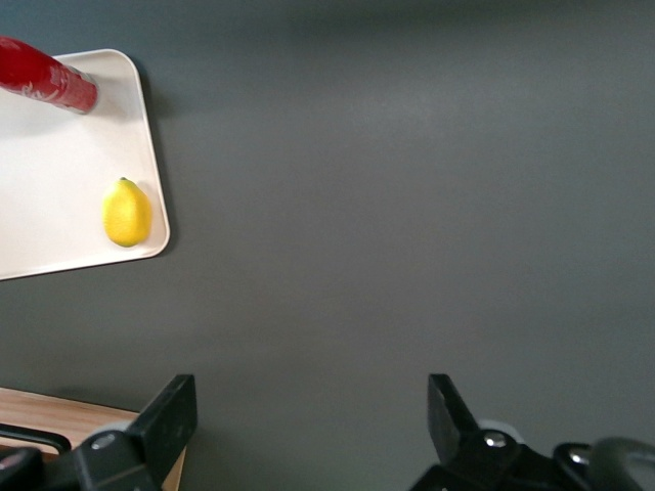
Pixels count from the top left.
lens-to-yellow lemon distance ... 48 cm
physical length of the yellow lemon ... 8 cm
Euclidean distance the cream-white tray at [62, 158] to the yellow lemon at [126, 204] ... 12 cm
larger camera distance the bottle or the cream-white tray ... the cream-white tray
